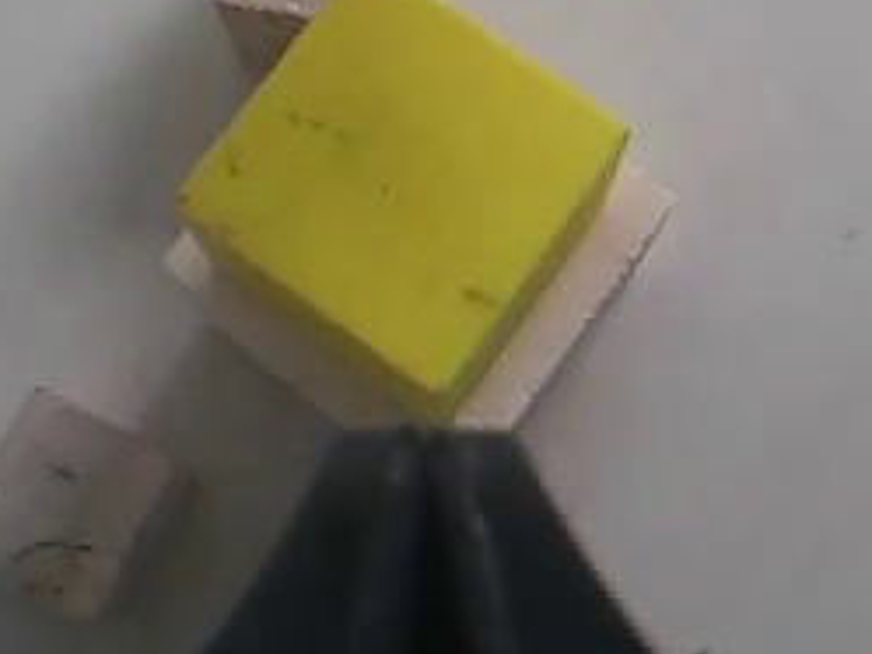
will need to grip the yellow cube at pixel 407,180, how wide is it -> ~6.1 cm
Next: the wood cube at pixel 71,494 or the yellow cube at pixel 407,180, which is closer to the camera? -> the yellow cube
